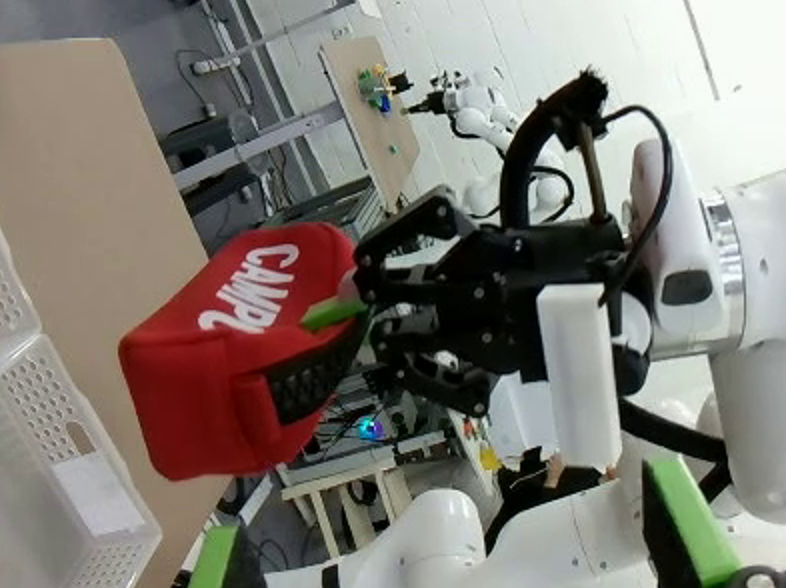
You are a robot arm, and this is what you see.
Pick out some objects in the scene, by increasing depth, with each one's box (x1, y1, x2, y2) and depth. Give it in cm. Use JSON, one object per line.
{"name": "black chair", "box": [158, 110, 258, 218], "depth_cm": 241.9}
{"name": "white table", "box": [448, 408, 498, 498], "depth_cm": 270.5}

